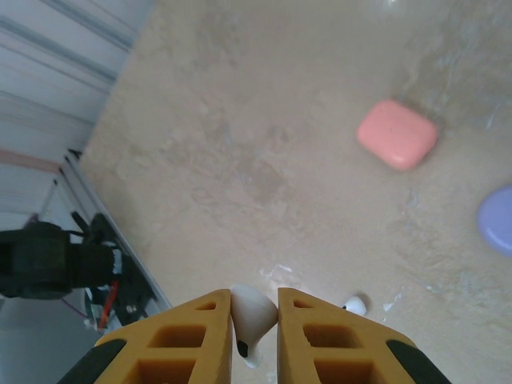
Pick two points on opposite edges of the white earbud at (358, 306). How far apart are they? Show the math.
Real size ≈ 1.6 cm
Edge pixels: (347, 301), (366, 310)
Size in the image = √((366 − 347)² + (310 − 301)²) = 21 px
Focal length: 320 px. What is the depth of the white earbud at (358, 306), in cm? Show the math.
Distance from the camera = focal length × real size ÷ size in the image = 320 × 1.6 ÷ 21 = 24.4 cm
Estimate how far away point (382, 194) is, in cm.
26.9
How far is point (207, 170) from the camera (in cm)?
40.2
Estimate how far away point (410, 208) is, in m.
0.26
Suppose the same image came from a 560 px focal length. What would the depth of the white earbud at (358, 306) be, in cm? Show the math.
Distance from the camera = focal length × real size ÷ size in the image = 560 × 1.6 ÷ 21 = 42.7 cm
